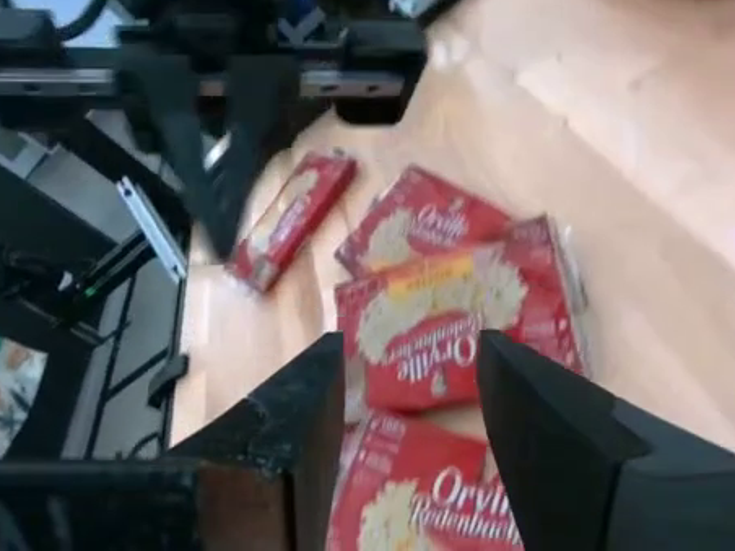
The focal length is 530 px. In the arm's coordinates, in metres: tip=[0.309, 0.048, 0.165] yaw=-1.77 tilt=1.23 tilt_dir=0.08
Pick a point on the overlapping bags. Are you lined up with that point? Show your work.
Overlapping bags: at (446, 317)
Going straight down, the gripper lands at: (659, 550)
Error right in the image ≈ -0.066 m
Error up in the image ≈ 0.134 m
Image right, in the arm's axes = (cos(yaw), sin(yaw)) = (cos(-1.77), sin(-1.77)) = (-0.198, -0.980)
Image up, in the arm's axes = (-sin(yaw), cos(yaw)) = (0.980, -0.198)
Move = error right · image right + error up · image up = -0.066 · (-0.198, -0.980) + 0.134 · (0.980, -0.198) = (0.144, 0.038) m
Goal = tip + move = (0.309, 0.048) + (0.144, 0.038) = (0.453, 0.086) m
Length of the move = √(0.144² + 0.038²) = 0.149 m
Lined up (within 0.02 m)? 0.149 ≥ 0.02, so no
